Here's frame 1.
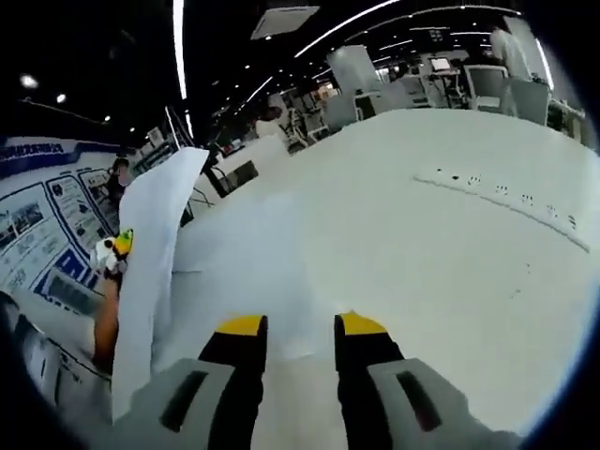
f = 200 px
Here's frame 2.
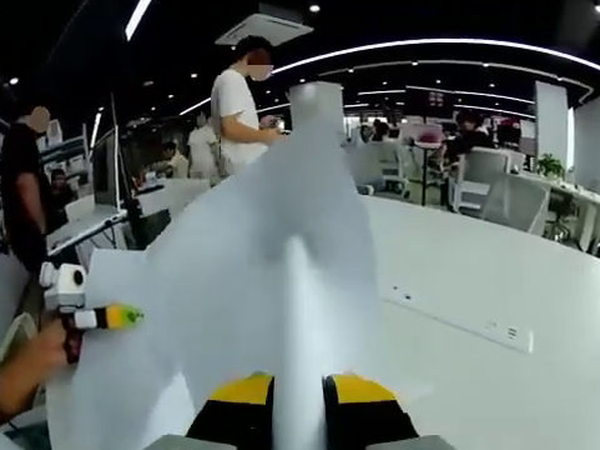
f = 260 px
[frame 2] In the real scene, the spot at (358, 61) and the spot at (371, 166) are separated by 324.8 cm, point to point.
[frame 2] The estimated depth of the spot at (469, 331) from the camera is 31.2 cm.
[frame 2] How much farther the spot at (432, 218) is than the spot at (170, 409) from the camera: 64.9 cm.
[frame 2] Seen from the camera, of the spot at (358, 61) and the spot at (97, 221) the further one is the spot at (358, 61).
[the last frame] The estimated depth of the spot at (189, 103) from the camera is 554.8 cm.
